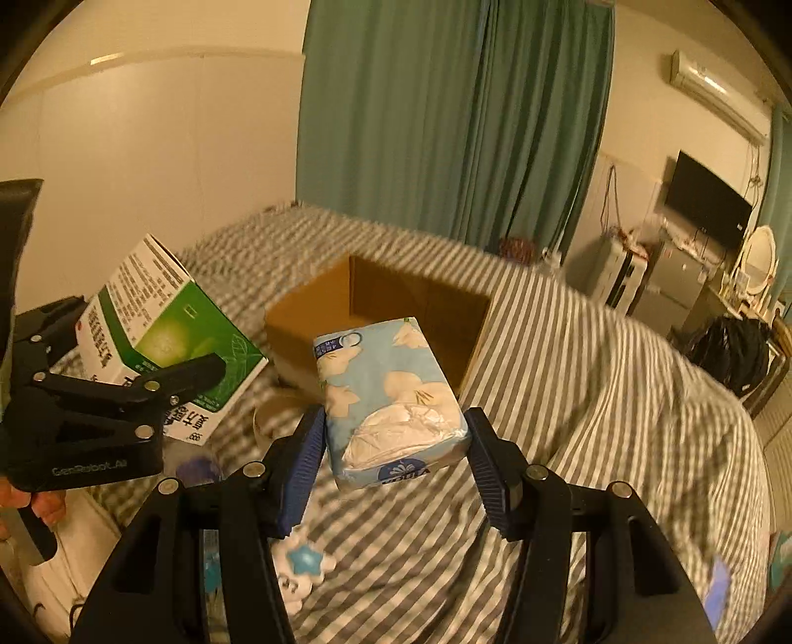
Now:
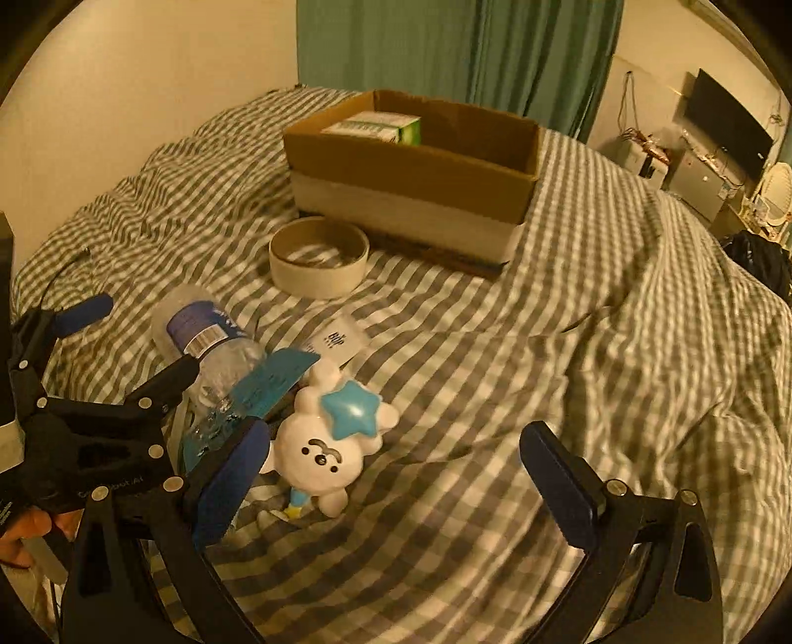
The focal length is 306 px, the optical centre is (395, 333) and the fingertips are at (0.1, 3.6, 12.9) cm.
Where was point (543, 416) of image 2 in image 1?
[443, 568]
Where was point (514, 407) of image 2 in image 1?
[421, 560]
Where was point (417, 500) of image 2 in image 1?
[342, 613]
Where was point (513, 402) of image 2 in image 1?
[421, 557]
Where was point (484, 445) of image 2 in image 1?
[392, 585]
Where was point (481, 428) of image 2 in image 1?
[393, 573]
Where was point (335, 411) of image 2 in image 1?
[295, 560]
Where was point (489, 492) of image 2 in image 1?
[391, 614]
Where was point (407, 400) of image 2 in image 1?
[344, 551]
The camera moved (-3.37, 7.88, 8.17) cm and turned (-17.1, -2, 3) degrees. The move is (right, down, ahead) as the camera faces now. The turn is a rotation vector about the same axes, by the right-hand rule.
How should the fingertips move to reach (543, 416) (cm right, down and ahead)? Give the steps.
Match in image 1: (443, 568)
Lens distortion: large, but it mostly cancels out here
Without the rotation = (443, 568) rotated by (17.1, 2, -3) degrees = (454, 445)
Shift in x = 454 - 543 = -89 px
Pixels from centre = 454 - 395 = 59 px
Depth = (focal length × move right - pixels from centre × move ahead) / shift = (306 × (-3.37) - 59 × 8.17) / (-89) = (-1031.22 - 482.03) / (-89) = -1513.25 / (-89) = 17.0 cm
Right of the camera ≈ 9.2 cm
Down from the camera ≈ 5.2 cm
Offset = (right, down, depth) - fingertips = (9.2, 5.2, 17.0) - (0.1, 3.6, 12.9) = (9.1, 1.6, 4.1) cm
Is that point where the fingertips would close? no
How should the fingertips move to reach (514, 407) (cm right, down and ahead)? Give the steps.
Match in image 1: (421, 560)
Lens distortion: large, but it mostly cancels out here
Without the rotation = (421, 560) rotated by (17.1, 2, -3) degrees = (435, 440)
Shift in x = 435 - 514 = -79 px
Pixels from centre = 435 - 395 = 40 px
Depth = (focal length × move right - pixels from centre × move ahead) / shift = (306 × (-3.37) - 40 × 8.17) / (-79) = (-1031.22 - 326.8) / (-79) = -1358.02 / (-79) = 17.2 cm
Right of the camera ≈ 7.2 cm
Down from the camera ≈ 4.5 cm
Offset = (right, down, depth) - fingertips = (7.2, 4.5, 17.2) - (0.1, 3.6, 12.9) = (7.1, 0.9, 4.3) cm
Is that point where the fingertips would close? no
